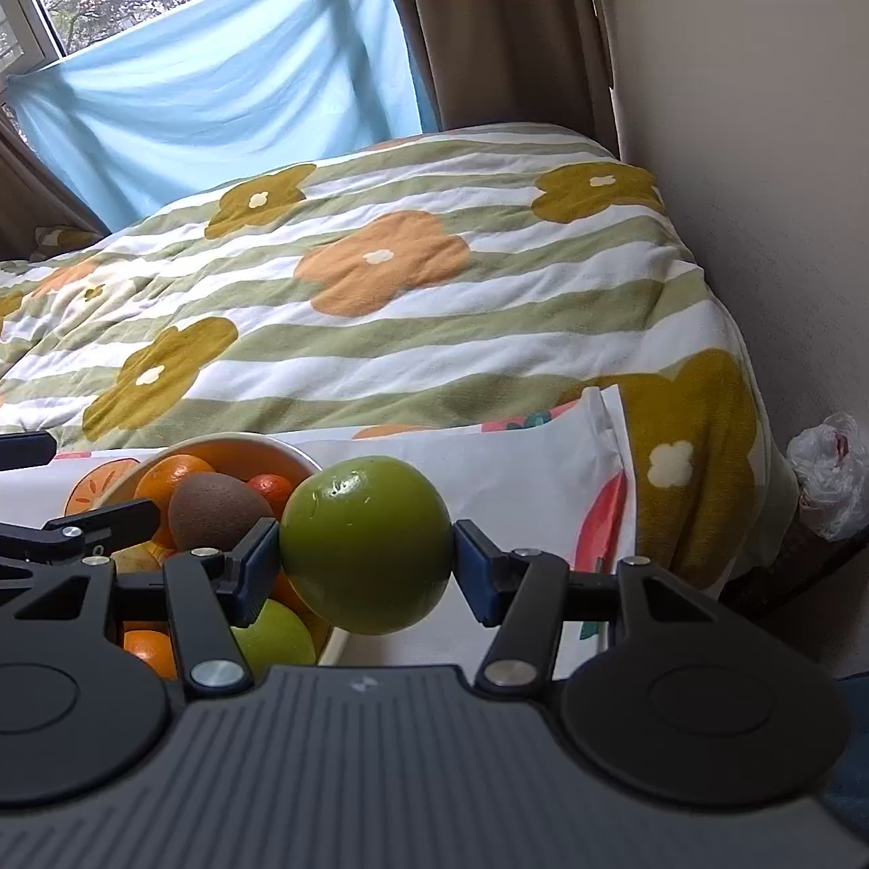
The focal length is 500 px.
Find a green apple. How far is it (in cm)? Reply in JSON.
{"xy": [365, 542], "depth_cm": 11.9}
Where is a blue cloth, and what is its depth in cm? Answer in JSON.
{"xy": [222, 87], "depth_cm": 124.0}
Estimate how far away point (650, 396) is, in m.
0.46
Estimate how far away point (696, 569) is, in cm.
38.9
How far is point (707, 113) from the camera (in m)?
0.59
